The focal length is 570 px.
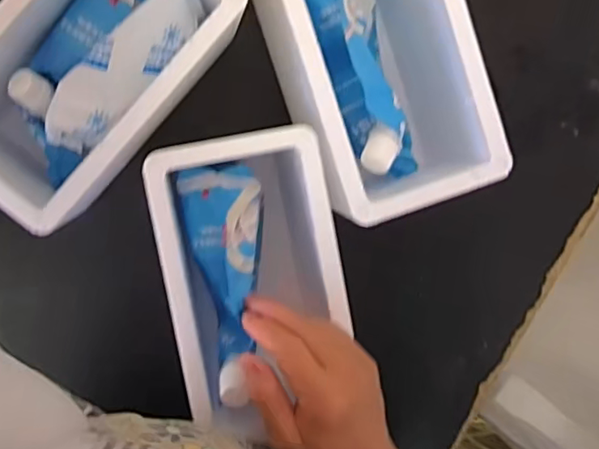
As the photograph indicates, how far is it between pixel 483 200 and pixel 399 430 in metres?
0.245

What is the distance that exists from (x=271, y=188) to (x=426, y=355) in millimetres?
234

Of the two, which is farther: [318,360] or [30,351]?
[30,351]

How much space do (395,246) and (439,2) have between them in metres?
0.264

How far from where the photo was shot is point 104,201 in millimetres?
544

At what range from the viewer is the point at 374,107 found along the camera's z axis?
440 mm

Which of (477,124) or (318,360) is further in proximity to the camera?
(477,124)

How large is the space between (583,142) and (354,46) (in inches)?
11.47

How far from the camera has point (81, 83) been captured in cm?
38.7

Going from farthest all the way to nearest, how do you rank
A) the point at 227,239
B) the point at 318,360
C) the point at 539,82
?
the point at 539,82, the point at 227,239, the point at 318,360

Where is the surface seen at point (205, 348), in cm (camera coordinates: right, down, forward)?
(-7.4, 9.6, 45.1)

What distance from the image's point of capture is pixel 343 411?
0.370 m

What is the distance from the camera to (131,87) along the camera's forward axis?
40.9 cm

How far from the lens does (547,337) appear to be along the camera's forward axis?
0.851 metres

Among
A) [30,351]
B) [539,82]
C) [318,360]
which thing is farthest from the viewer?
[539,82]

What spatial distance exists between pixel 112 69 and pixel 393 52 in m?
0.260

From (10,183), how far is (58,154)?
53mm

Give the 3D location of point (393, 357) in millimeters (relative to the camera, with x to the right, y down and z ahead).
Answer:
(94, 135, 609)

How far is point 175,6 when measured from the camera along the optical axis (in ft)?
1.295

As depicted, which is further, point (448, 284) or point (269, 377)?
point (448, 284)

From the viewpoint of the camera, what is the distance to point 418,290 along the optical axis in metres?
0.607

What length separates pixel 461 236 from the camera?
599 millimetres

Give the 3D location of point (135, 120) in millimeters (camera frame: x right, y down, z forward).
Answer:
(-115, -73, 391)
